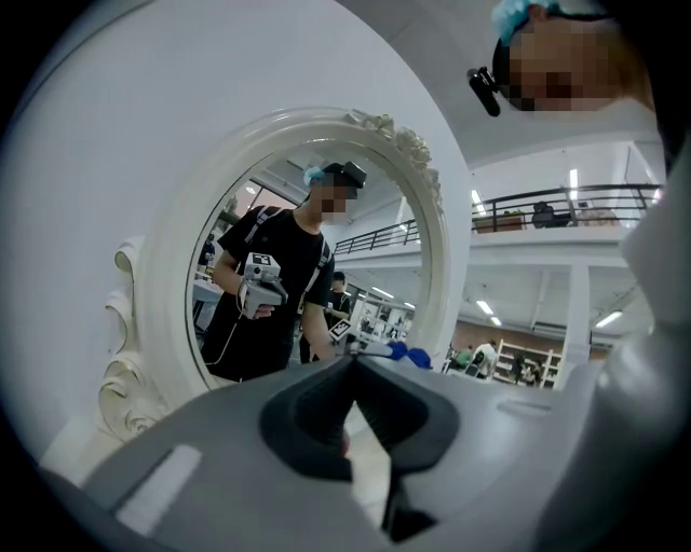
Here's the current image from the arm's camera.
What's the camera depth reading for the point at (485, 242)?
That's 204.5 centimetres.

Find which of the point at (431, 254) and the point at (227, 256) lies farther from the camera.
The point at (227, 256), I'd say.

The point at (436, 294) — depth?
It's roughly 37.5 centimetres from the lens.

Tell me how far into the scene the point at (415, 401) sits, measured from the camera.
Around 5.6 centimetres.

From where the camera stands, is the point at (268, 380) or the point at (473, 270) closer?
Closer: the point at (268, 380)

